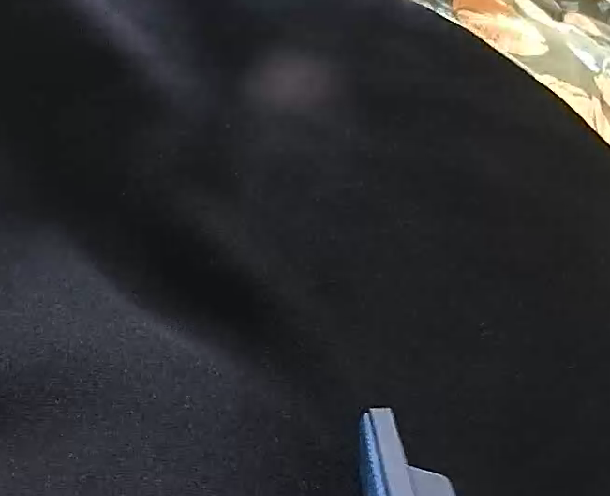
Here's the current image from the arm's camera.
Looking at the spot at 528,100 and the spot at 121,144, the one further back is the spot at 528,100.
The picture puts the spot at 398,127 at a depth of seventeen centimetres.
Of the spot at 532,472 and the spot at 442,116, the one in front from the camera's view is the spot at 532,472.
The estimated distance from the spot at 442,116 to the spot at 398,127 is two centimetres.
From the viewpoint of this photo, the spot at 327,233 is fifteen centimetres away.
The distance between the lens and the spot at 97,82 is fourteen centimetres.
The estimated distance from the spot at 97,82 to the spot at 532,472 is fifteen centimetres.
